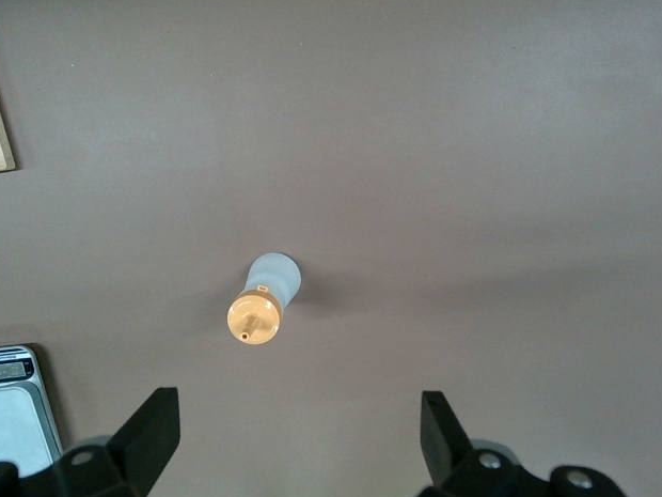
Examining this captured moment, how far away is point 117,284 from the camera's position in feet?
1.89

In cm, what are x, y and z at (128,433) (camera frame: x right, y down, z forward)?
(-5.8, 5.3, 11.7)

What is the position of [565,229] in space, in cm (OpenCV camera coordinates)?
(31.6, -2.6, 55.3)

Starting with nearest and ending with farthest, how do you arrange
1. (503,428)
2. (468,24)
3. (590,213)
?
(468,24) < (590,213) < (503,428)

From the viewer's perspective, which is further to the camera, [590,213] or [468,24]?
[590,213]

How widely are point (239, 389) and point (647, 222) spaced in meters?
0.61

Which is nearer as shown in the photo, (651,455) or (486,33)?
(486,33)

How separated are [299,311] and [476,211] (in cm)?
27.7

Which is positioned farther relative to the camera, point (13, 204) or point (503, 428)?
point (503, 428)

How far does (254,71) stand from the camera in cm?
51.6

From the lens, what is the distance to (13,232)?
0.56 meters

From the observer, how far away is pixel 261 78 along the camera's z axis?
0.52 metres

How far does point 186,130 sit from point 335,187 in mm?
207

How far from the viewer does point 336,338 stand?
23.13 inches

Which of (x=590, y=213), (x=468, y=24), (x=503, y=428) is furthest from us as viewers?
(x=503, y=428)

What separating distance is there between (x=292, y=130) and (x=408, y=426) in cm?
45.8

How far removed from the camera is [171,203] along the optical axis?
1.808 feet

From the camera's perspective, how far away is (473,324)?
0.58m

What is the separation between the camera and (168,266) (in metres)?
0.57

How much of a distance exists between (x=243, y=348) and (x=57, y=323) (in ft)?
0.89

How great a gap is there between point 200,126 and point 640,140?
22.35 inches

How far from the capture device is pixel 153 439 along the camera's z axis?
0.13m

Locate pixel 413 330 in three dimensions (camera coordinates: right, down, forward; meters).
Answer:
(0.117, 0.116, 0.585)
